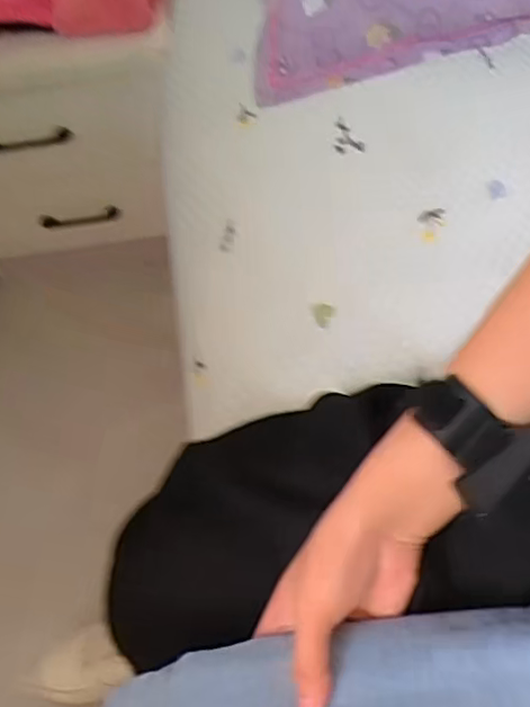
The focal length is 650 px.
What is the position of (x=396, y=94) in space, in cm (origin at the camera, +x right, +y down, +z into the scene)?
(14.3, -27.9, 68.6)

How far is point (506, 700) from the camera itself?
0.333 meters

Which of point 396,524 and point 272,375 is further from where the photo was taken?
point 272,375

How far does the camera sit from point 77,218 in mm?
1085

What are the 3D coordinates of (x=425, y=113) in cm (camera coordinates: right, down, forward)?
(17.3, -25.7, 67.7)

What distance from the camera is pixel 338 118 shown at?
0.677m

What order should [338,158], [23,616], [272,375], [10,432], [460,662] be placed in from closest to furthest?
[460,662], [272,375], [338,158], [23,616], [10,432]

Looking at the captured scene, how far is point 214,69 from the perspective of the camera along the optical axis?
73.1cm

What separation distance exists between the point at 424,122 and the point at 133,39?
0.372 metres

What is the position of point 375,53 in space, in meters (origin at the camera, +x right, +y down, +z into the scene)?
(0.120, -0.323, 0.689)

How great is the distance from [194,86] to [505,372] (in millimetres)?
531

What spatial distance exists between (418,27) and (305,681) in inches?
24.70

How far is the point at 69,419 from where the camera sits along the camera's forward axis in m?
1.217

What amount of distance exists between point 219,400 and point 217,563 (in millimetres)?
217

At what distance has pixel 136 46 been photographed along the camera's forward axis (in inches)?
31.92

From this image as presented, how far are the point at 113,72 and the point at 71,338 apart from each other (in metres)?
0.515

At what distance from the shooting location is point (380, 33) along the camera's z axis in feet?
2.203

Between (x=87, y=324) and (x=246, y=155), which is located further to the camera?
(x=87, y=324)

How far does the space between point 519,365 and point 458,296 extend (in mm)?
246

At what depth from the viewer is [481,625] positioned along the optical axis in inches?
14.28

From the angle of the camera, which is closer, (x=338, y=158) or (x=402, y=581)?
(x=402, y=581)

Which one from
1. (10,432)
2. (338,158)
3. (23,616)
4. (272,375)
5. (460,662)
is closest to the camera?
(460,662)

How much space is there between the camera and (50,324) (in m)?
1.211
